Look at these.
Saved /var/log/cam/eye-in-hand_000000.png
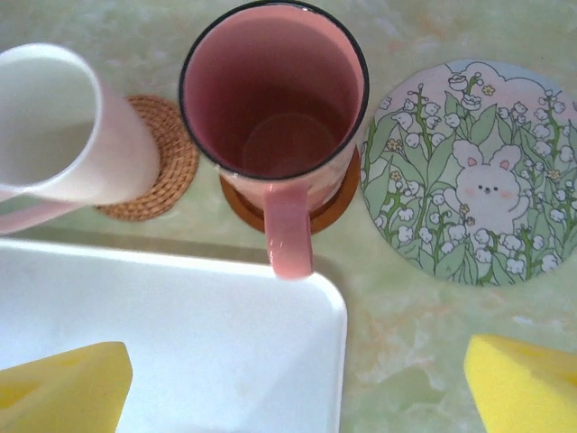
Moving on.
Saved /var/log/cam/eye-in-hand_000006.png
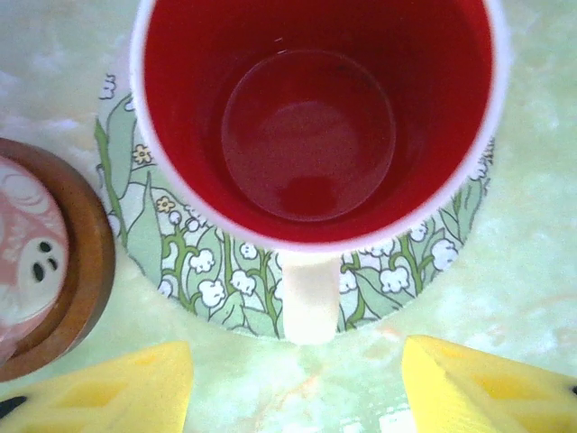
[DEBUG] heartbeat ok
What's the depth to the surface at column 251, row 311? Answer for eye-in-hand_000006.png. roughly 6.3 in
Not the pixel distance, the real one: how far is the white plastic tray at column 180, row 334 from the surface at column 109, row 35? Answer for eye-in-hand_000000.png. roughly 10.5 in
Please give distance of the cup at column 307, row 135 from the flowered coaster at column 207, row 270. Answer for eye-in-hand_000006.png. roughly 3.0 in
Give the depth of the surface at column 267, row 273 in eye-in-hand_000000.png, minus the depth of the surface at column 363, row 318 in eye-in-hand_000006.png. 4.2 in
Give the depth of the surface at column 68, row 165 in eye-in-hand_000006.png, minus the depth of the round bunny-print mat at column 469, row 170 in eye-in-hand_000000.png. -4.3 in
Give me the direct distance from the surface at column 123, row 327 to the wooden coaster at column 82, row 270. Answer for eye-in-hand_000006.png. roughly 1.3 in
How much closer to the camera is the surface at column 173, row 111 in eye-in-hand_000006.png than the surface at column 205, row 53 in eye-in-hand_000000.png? 2.9 in
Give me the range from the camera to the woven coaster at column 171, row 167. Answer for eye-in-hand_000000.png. roughly 11.2 in
